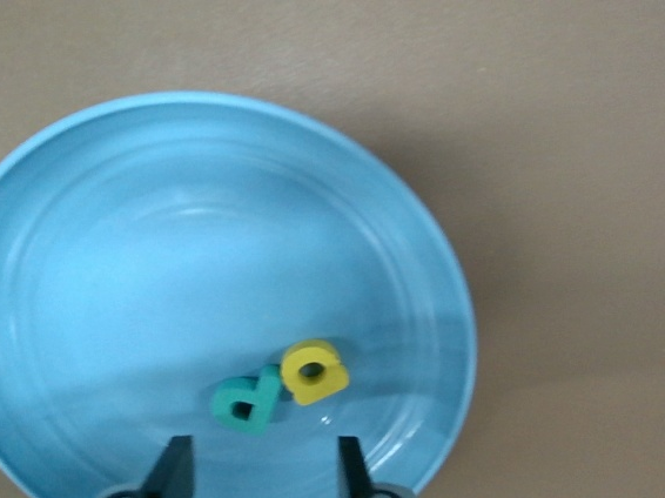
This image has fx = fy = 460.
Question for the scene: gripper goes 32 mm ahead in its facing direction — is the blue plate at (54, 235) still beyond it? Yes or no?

No.

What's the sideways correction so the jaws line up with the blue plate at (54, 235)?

79 mm to the left.

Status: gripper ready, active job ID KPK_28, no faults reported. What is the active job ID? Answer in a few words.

KPK_28

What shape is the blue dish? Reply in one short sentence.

The blue dish is round.

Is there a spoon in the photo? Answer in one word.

No

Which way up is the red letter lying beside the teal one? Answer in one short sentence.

The letter beside the teal one is yellow, not red.

